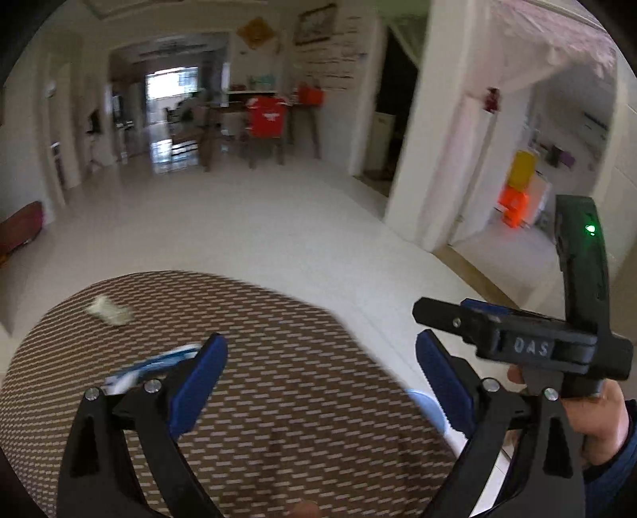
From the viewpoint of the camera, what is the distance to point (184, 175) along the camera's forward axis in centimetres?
233.9

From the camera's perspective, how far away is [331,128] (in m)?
2.76

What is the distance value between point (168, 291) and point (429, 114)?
1705 millimetres

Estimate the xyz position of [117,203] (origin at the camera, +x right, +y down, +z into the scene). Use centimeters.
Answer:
(-203.6, -64.7, 180.5)

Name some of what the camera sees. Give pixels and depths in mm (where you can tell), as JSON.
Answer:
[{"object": "crumpled white scrap", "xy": [107, 312]}, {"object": "red-draped chair", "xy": [265, 118], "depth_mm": 2274}, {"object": "blue-and-white wrapper", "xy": [153, 369], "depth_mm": 177}, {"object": "brown woven cover", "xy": [286, 399], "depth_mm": 190}]

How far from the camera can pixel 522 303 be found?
1.45m

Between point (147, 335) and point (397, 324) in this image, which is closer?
point (147, 335)

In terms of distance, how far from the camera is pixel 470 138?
1167 mm

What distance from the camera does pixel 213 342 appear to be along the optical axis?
9.3 centimetres

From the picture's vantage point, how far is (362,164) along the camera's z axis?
275.5cm

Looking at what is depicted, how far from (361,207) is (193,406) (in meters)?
2.19

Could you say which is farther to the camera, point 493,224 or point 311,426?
point 493,224

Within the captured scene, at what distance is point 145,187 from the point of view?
2.06 m

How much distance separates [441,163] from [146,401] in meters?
1.74

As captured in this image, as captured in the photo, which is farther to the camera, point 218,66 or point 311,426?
point 218,66

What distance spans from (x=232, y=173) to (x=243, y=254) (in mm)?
1421

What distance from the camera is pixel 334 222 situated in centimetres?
186.0

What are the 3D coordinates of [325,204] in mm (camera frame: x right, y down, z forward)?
(60, -544, 2086)
